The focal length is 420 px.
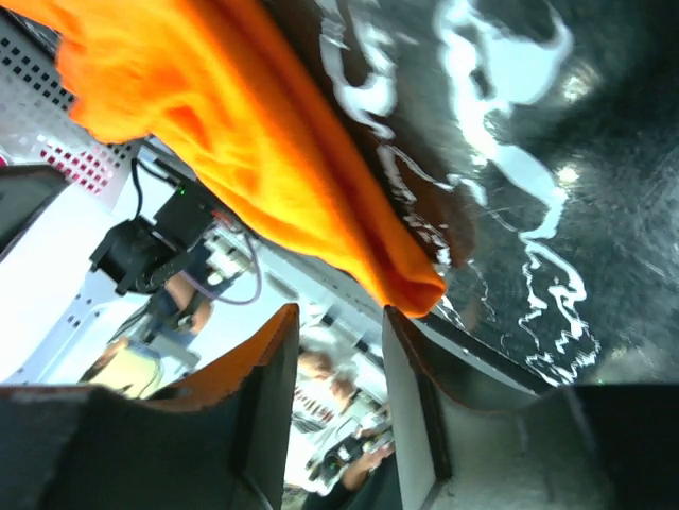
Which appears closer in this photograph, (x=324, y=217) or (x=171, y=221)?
(x=324, y=217)

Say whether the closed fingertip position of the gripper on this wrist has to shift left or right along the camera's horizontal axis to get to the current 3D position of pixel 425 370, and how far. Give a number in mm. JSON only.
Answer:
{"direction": "right", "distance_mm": 19}

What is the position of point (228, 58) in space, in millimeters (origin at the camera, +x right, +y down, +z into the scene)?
(-29, -50, 103)

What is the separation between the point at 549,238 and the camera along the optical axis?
0.109m

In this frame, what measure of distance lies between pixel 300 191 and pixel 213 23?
0.167 feet

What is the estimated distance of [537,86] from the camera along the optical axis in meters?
0.072

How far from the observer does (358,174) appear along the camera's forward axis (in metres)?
0.134

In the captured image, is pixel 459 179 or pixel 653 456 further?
pixel 459 179

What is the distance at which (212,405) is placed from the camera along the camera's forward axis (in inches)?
2.39

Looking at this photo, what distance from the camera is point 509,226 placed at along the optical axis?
0.117 m

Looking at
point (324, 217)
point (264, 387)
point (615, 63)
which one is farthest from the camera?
point (324, 217)

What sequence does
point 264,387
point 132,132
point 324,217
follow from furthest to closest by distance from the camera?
1. point 132,132
2. point 324,217
3. point 264,387

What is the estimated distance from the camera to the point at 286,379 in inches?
4.63

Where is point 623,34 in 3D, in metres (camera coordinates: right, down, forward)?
(0.038, -0.031, 0.056)

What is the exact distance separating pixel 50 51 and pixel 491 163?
1.611 ft

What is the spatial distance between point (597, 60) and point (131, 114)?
0.179 meters

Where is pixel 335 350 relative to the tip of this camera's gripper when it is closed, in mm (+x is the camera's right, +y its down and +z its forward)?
(-25, 289, 1268)

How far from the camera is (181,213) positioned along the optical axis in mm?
524

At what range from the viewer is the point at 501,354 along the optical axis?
243 millimetres

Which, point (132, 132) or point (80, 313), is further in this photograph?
point (80, 313)

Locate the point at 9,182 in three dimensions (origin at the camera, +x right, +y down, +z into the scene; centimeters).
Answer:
(-20.9, -4.8, 25.6)

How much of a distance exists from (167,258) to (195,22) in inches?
17.71

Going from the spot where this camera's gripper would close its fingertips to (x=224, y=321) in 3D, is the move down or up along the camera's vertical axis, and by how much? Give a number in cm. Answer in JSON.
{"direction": "down", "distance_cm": 22.1}

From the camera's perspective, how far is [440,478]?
0.063m

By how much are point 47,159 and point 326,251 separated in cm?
45.8

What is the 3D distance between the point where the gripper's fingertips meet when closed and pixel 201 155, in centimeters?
12.0

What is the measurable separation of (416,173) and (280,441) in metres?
0.085
